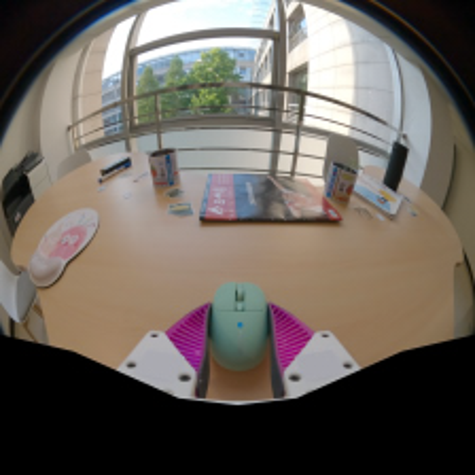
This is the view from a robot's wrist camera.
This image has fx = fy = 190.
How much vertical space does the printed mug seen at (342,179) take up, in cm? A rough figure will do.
Approximately 8 centimeters.
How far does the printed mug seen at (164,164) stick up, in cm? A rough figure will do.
Approximately 8 centimeters.
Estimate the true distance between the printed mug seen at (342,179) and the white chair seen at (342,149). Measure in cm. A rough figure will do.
Approximately 109 centimeters.
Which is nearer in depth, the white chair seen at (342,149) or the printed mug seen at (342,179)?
The printed mug.
